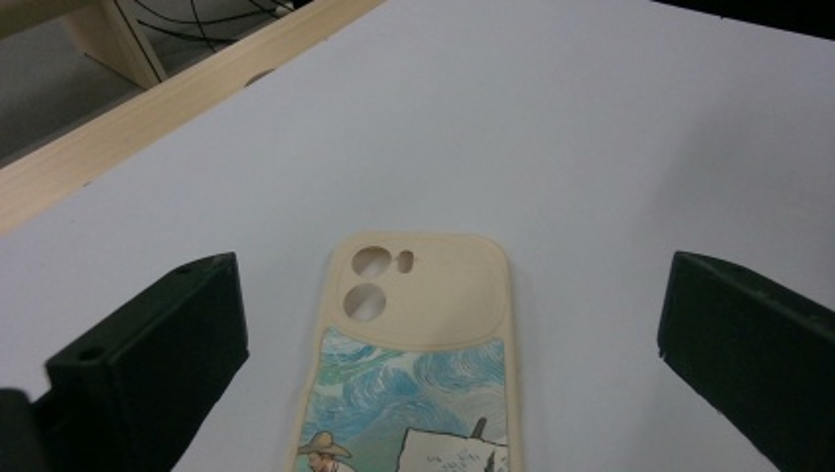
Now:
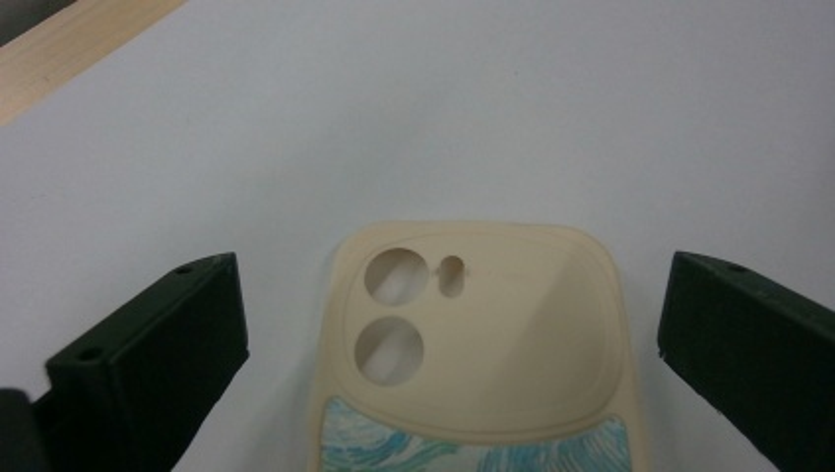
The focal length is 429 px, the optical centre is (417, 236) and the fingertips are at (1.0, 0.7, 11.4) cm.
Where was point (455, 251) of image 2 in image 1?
[408, 247]
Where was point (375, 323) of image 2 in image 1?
[357, 288]
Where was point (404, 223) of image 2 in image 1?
[378, 232]
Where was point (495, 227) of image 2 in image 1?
[435, 234]
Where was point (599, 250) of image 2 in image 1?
[497, 248]
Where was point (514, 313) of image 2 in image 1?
[444, 283]
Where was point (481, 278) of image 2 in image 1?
[424, 262]
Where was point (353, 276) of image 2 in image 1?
[344, 262]
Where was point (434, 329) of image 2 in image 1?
[393, 290]
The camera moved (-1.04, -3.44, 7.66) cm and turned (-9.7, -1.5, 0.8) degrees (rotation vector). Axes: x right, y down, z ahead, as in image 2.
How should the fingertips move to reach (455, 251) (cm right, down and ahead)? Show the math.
Match in image 1: (408, 247)
Lens distortion: small
Corrected for the turn = (408, 247) rotated by (9.7, 1.5, -0.8) degrees = (419, 174)
Disparity in y = 174 - 251 = -77 px
Pixels from centre = 174 - 236 = -62 px
Depth = (focal length · move down - pixels from centre · move ahead) / disparity = (429 · (-3.44) - (-62) · 7.66) / (-77) = (-1475.76 - (-474.92)) / (-77) = -1000.84 / (-77) = 13.0 cm
Right of the camera = (x - centre x) · depth / focal length = (455 - 417) · 13.0 / 429 = 1.2 cm
Down from the camera = (y - centre y) · depth / focal length = (251 - 236) · 13.0 / 429 = 0.5 cm
From the fingertips = (right, down, depth) - fingertips = (1.2, 0.5, 13.0) - (1.0, 0.7, 11.4) = (0.2, -0.2, 1.6) cm
Between the fingers? no
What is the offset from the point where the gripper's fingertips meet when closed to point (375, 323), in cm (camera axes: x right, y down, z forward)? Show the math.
Match in image 1: (357, 288)
Lens distortion: small
Corrected for the turn = (357, 288) rotated by (9.7, 1.5, -0.8) degrees = (369, 216)
Disparity in y = 216 - 323 = -107 px
Pixels from centre = 216 - 236 = -20 px
Depth = (focal length · move down - pixels from centre · move ahead) / disparity = (429 · (-3.44) - (-20) · 7.66) / (-107) = (-1475.76 - (-153.2)) / (-107) = -1322.56 / (-107) = 12.4 cm
Right of the camera = (x - centre x) · depth / focal length = (375 - 417) · 12.4 / 429 = -1.2 cm
Down from the camera = (y - centre y) · depth / focal length = (323 - 236) · 12.4 / 429 = 2.5 cm
From the fingertips = (right, down, depth) - fingertips = (-1.2, 2.5, 12.4) - (1.0, 0.7, 11.4) = (-2.2, 1.8, 1.0) cm
Between the fingers? no
